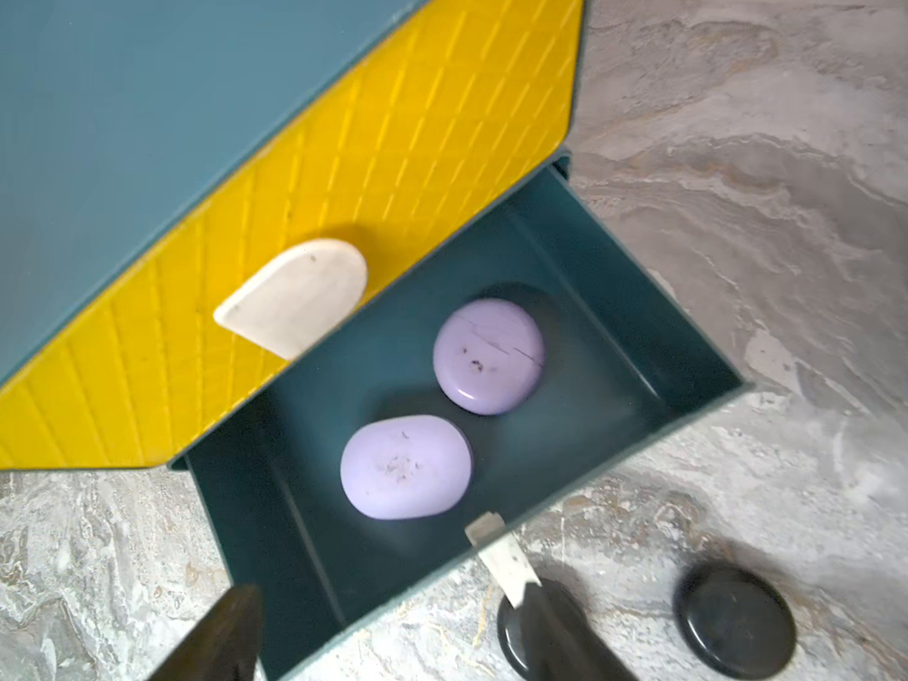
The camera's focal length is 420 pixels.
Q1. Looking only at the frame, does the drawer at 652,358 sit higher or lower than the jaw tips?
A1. Higher

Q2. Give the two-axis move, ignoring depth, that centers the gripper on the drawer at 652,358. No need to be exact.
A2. Right: 4 inches, then up: 1 inch

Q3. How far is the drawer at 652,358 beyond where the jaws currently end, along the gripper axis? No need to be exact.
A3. 4 inches

